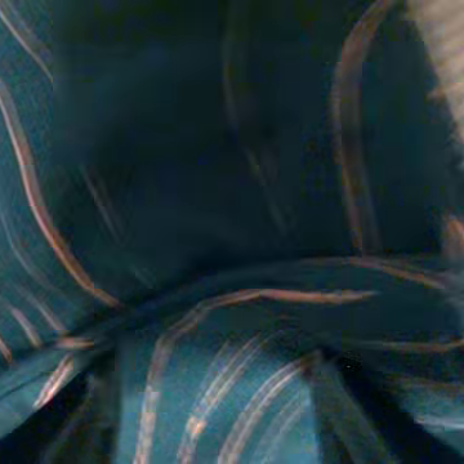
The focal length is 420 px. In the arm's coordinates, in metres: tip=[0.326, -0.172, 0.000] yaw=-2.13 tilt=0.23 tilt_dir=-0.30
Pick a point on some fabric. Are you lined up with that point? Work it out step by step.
Fabric: pixel (156, 257)
Where the gripper would land: (215, 365)
Gap right in the image ≈ -0.015 m
Gap up in the image ≈ 0.027 m
Image right, in the arm's axes = (cos(yaw), sin(yaw)) = (cos(-2.13), sin(-2.13)) = (-0.531, -0.848)
Image up, in the arm's axes = (-sin(yaw), cos(yaw)) = (0.848, -0.531)
Move = gap right * image right + gap up * image up = -0.015 * (-0.531, -0.848) + 0.027 * (0.848, -0.531) = (0.031, -0.002) m
Target = tip + move = (0.326, -0.172) + (0.031, -0.002) = (0.357, -0.174) m
Length of the move = sqrt(0.031^2 + (-0.002)^2) = 0.031 m
Lined up (within 0.02 m)? 0.031 >= 0.02, so no
